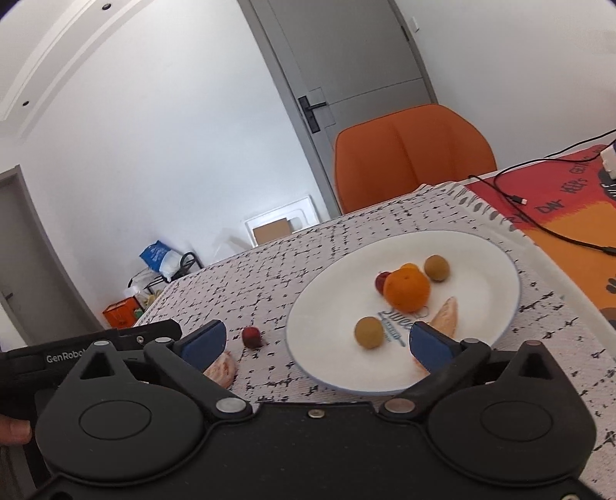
**If the small orange fruit located at (x=407, y=285) and the red fruit located at (x=251, y=335) were swept rightward together in the camera's view, which of the small orange fruit located at (x=407, y=285) or the red fruit located at (x=251, y=335) would be at the back, liable to be bumped from behind?**
the red fruit

**Would nudging the red fruit located at (x=251, y=335) rightward in the camera's view give it more room from the small orange fruit located at (x=407, y=285)?**
no

**In an upside-down mirrored copy of this picture, flipped only top to bottom, which half holds the part of the white plate located at (x=484, y=280): left or right?**
right

